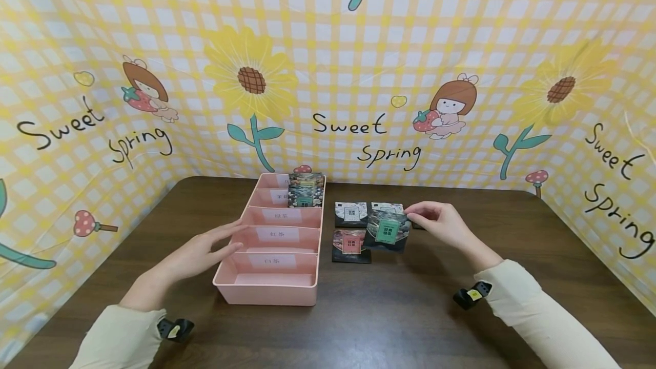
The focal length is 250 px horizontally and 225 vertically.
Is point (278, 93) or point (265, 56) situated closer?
point (265, 56)

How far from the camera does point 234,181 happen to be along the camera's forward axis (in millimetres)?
720

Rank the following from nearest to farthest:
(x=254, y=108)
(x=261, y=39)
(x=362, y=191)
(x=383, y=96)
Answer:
(x=261, y=39)
(x=383, y=96)
(x=254, y=108)
(x=362, y=191)

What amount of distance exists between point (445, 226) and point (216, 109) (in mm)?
526

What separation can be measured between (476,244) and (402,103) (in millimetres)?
318

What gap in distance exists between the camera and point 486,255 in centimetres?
37.5

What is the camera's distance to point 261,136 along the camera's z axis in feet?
1.963

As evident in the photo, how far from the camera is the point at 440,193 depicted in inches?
29.05

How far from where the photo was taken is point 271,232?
19.02 inches

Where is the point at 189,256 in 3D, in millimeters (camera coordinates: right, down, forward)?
(-211, 113, 353)

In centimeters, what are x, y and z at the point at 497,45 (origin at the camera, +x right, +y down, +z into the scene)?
(28.2, -27.4, 44.3)

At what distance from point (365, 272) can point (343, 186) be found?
1.015 feet

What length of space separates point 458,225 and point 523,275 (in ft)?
0.353

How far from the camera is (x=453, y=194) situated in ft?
2.395

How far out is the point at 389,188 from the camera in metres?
0.716

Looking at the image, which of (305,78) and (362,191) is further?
(362,191)

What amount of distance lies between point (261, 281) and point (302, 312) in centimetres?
9.8

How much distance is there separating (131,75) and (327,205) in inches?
19.82

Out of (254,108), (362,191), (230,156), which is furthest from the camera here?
(362,191)

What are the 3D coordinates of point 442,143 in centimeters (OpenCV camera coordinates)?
(25.0, -10.9, 60.0)

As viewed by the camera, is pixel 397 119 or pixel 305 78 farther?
pixel 397 119

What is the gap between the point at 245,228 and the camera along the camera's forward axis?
456 mm

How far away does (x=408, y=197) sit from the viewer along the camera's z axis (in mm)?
686
